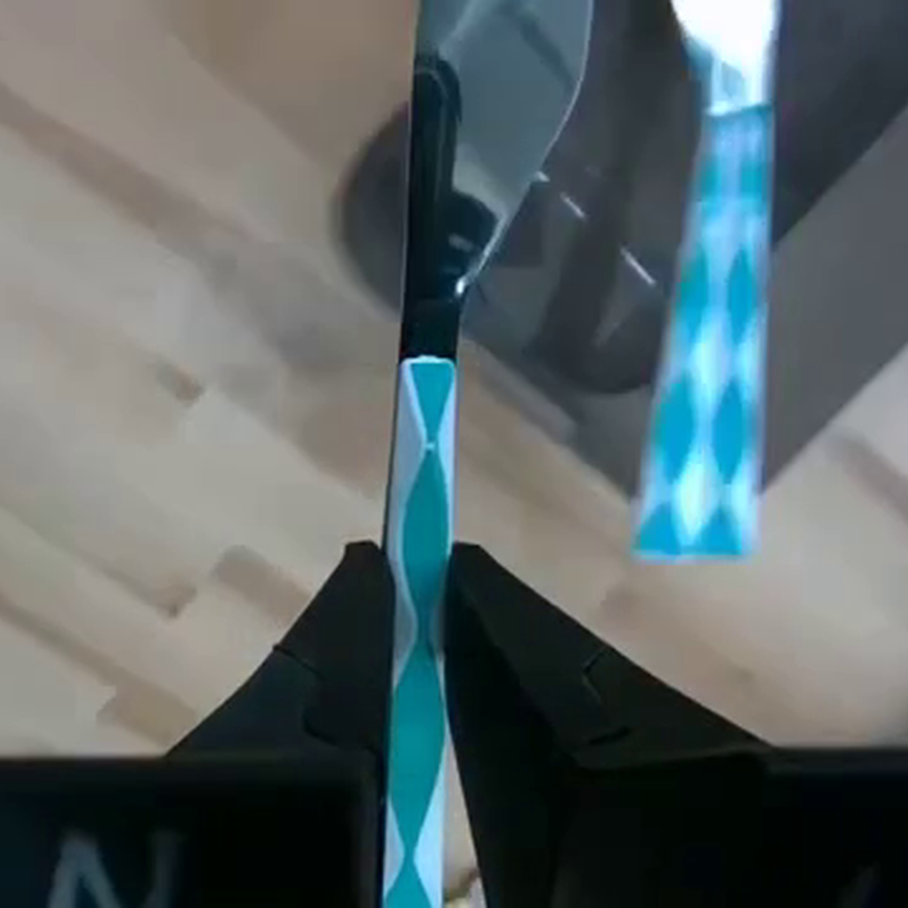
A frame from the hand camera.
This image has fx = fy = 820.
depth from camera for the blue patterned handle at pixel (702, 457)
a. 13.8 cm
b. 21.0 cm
b
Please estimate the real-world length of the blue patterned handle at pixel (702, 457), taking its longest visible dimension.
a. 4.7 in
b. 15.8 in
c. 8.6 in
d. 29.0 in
a
